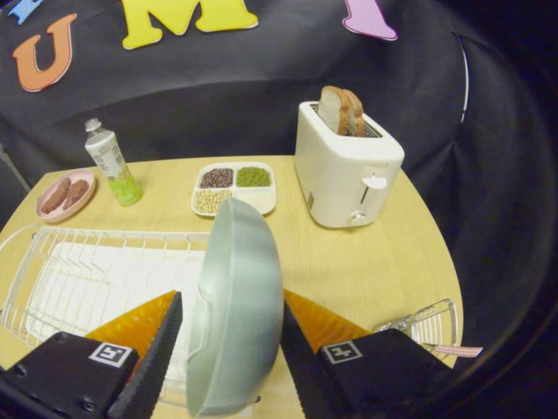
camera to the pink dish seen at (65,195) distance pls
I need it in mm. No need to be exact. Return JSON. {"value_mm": 402}
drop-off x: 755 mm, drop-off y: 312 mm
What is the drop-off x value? 755 mm
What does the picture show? A gripper holds a pale green dish over a wooden table with a white dish rack, a toaster, a bottle and some food on it.
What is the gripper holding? A pale green dish.
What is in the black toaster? The toaster is white, and it has bread in it.
